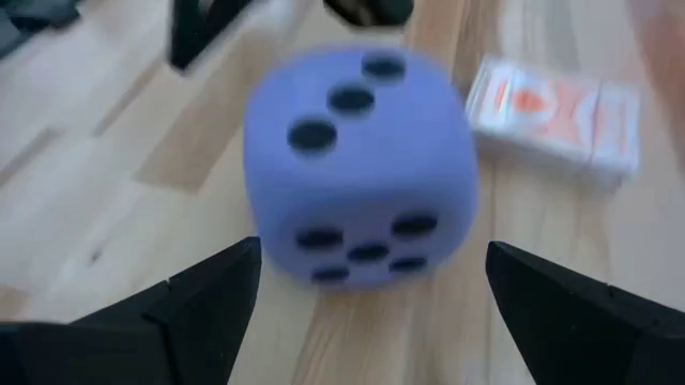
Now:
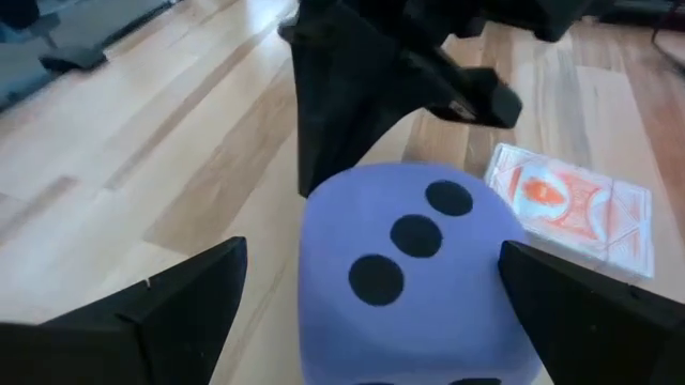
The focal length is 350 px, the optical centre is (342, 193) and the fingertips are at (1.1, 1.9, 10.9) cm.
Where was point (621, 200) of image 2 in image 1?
[608, 102]
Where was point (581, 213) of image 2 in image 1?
[567, 117]
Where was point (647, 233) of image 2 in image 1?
[633, 132]
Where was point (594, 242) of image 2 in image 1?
[580, 143]
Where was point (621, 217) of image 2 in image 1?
[607, 119]
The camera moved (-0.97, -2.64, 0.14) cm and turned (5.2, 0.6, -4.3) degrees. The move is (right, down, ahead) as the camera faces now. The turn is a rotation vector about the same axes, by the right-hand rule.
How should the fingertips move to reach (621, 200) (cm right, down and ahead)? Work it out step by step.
Same point in image 1: (608, 102)
Lens distortion: small
Corrected for the turn = (608, 102) rotated by (-5.2, -0.6, 4.3) degrees = (603, 155)
Parallax in y = 155 - 200 = -45 px
Pixels from centre = 155 - 193 = -38 px
Depth = (focal length × move down - pixels from centre × move ahead) / parallax = (350 × (-2.64) - (-38) × 0.14) / (-45) = (-924 - (-5.32)) / (-45) = -918.68 / (-45) = 20.4 cm
Right of the camera ≈ 16.5 cm
Down from the camera ≈ 0.4 cm
Offset = (right, down, depth) - fingertips = (16.5, 0.4, 20.4) - (1.1, 1.9, 10.9) = (15.4, -1.5, 9.5) cm
Would the fingertips close on that exact spot? no
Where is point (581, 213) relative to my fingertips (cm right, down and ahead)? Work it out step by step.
Same point in image 1: (567, 117)
Lens distortion: small
Corrected for the turn = (567, 117) rotated by (-5.2, -0.6, 4.3) degrees = (563, 167)
Parallax in y = 167 - 213 = -46 px
Pixels from centre = 167 - 193 = -26 px
Depth = (focal length × move down - pixels from centre × move ahead) / parallax = (350 × (-2.64) - (-26) × 0.14) / (-46) = (-924 - (-3.64)) / (-46) = -920.36 / (-46) = 20.0 cm
Right of the camera = (x - centre x) × depth / focal length = (581 - 342) × 20.0 / 350 = 13.7 cm
Down from the camera = (y - centre y) × depth / focal length = (213 - 193) × 20.0 / 350 = 1.1 cm
Offset = (right, down, depth) - fingertips = (13.7, 1.1, 20.0) - (1.1, 1.9, 10.9) = (12.6, -0.8, 9.1) cm
Would the fingertips close on that exact spot? no
